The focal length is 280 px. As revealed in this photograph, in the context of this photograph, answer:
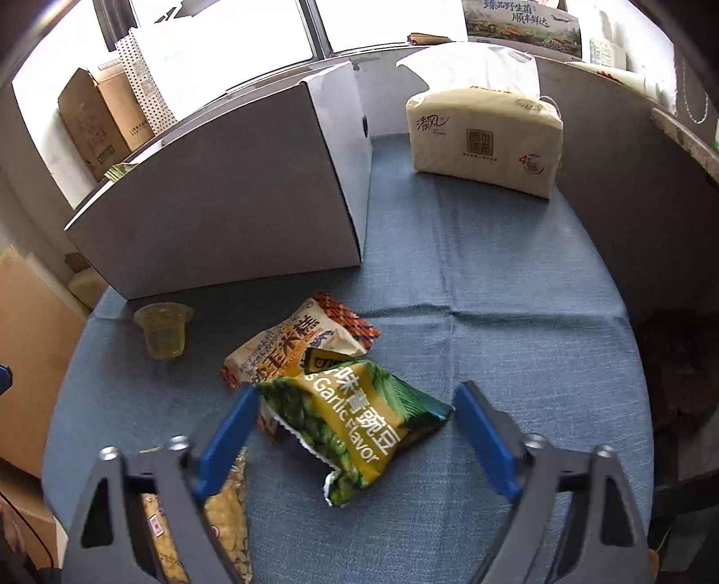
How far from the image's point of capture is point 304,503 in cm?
10.4

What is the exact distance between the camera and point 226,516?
0.297 feet

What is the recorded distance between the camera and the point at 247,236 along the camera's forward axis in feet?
0.542

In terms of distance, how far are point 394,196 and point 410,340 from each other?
14.2 centimetres

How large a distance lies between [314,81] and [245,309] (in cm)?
15.1

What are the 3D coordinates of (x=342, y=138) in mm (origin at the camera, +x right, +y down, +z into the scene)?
(-7, -107, 147)

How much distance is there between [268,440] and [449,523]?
9.6 cm

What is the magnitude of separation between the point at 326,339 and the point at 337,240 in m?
0.065

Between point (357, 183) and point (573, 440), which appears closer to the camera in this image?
point (573, 440)

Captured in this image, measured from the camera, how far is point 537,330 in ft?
0.413

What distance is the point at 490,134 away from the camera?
17.0 cm

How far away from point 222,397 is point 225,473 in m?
0.087

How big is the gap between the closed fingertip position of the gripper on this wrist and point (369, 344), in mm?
22

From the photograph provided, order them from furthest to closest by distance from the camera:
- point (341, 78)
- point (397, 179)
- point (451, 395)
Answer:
point (397, 179), point (341, 78), point (451, 395)

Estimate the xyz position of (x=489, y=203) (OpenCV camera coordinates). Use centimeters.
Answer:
(11.0, -8.7, 19.4)

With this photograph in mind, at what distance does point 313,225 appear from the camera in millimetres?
156

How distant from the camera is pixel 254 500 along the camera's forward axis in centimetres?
10.8

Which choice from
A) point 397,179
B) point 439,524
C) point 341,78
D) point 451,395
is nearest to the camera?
point 439,524

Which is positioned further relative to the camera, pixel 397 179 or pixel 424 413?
pixel 397 179

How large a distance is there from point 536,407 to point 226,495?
152 millimetres

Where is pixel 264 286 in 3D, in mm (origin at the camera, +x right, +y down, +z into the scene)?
(-65, -18, 193)

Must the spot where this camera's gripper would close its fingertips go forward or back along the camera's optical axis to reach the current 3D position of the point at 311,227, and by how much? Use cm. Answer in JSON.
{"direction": "forward", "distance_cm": 2.9}

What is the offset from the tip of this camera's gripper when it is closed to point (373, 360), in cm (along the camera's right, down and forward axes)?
(0.9, -1.1, 1.1)

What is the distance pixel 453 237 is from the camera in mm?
179

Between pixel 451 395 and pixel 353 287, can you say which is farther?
pixel 353 287

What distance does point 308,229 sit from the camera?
159 mm

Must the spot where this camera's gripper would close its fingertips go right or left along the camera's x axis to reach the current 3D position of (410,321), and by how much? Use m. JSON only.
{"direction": "right", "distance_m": 0.029}
